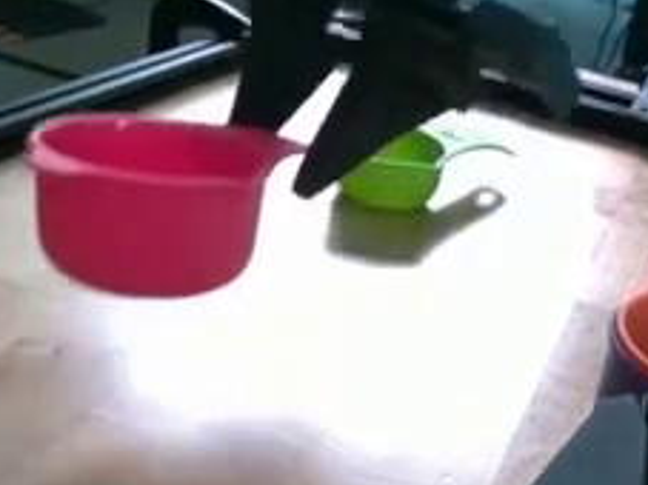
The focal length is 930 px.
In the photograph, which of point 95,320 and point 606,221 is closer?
point 95,320

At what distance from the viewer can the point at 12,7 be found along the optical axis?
4.03m

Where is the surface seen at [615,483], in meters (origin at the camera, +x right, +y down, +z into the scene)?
(0.025, 0.021, 0.076)

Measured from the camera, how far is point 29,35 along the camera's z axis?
3773 mm

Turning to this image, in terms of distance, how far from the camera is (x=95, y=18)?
4.08m

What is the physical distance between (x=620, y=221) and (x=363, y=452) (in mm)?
307

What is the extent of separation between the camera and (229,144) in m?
0.37

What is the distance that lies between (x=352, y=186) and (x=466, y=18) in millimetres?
198

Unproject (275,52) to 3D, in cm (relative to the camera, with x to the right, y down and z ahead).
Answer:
(-1.7, -7.7, 39.9)

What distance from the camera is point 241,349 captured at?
0.41m

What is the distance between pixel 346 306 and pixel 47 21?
374.8 cm

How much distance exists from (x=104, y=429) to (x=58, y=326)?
72 mm

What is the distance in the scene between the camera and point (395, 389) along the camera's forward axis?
39.0 cm

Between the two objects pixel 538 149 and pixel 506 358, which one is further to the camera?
pixel 538 149

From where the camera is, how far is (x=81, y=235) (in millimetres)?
323

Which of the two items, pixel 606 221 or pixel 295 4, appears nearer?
pixel 295 4

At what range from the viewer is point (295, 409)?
0.37 metres

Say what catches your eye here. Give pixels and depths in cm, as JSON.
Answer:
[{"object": "red cup", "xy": [152, 203], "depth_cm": 31.5}]
